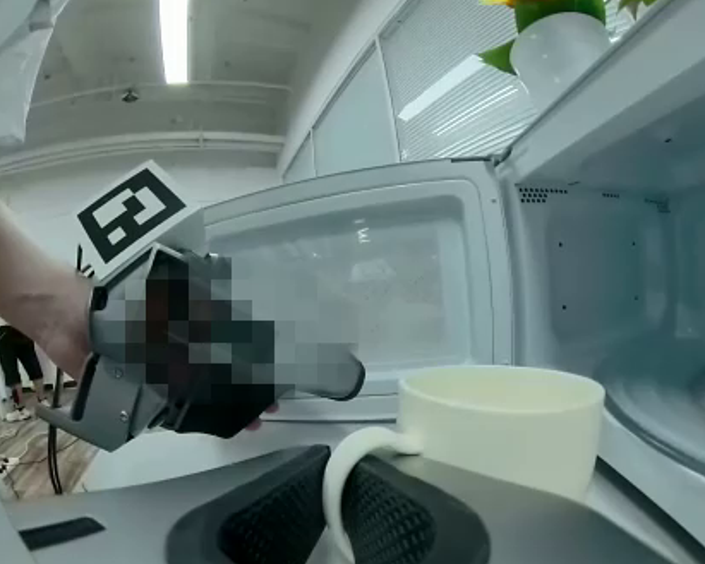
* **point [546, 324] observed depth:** 21.2 cm
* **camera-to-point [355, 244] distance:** 25.0 cm
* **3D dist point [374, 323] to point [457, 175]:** 15.9 cm
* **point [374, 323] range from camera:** 24.8 cm
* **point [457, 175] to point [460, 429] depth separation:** 15.1 cm
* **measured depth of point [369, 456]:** 8.5 cm
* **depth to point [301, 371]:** 10.3 cm
